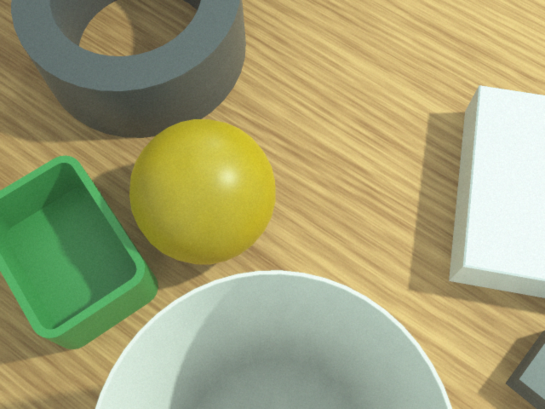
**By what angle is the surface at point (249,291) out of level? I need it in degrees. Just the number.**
87

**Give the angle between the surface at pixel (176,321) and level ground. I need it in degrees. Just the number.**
87

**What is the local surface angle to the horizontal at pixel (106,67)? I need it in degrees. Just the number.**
0

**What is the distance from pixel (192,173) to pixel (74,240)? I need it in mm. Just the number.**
92

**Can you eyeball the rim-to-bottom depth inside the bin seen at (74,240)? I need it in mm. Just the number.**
29

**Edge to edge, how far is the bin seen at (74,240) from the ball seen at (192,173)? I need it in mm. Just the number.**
6

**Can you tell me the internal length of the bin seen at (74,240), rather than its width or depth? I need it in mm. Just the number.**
68

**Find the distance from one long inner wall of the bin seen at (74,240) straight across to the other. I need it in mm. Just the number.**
47

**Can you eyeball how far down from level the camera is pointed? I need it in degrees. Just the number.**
69

